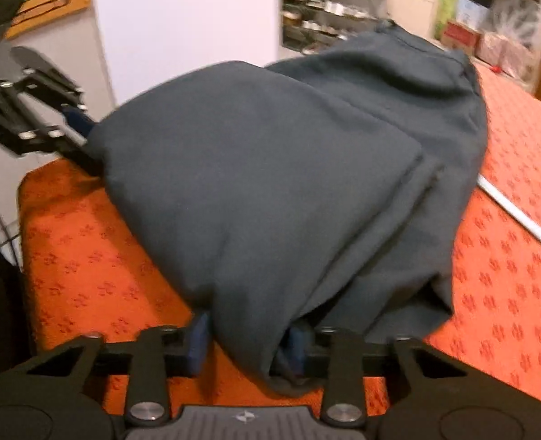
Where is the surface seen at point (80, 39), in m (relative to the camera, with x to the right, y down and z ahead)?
(-0.742, -0.733, 1.055)

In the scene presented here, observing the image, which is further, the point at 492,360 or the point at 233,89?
the point at 233,89

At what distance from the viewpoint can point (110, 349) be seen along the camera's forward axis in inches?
3.16

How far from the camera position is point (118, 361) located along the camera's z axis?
80 millimetres

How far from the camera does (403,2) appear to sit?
2071 millimetres

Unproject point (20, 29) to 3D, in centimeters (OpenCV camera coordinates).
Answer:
(-90.0, -72.2, 83.5)

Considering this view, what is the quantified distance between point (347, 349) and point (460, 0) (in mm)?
2720

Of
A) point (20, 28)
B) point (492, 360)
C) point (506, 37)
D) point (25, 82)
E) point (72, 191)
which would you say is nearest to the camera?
point (492, 360)

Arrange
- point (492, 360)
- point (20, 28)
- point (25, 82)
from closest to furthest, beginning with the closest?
point (492, 360)
point (25, 82)
point (20, 28)

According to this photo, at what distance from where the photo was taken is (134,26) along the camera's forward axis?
1.162m

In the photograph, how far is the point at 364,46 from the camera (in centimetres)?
36.2

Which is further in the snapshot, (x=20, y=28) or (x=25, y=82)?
(x=20, y=28)

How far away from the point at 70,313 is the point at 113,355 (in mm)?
134

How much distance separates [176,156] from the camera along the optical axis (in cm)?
21.2

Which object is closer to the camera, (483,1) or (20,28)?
(20,28)

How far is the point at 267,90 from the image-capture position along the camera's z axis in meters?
0.239

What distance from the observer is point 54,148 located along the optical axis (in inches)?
8.25

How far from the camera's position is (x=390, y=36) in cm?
37.6

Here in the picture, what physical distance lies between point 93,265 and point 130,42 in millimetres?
1346

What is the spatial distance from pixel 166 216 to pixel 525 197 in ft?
1.113

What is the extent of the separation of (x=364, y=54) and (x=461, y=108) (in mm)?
123

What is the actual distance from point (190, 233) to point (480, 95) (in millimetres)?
378

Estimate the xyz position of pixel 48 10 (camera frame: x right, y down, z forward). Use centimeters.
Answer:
(-80.5, -79.8, 87.4)
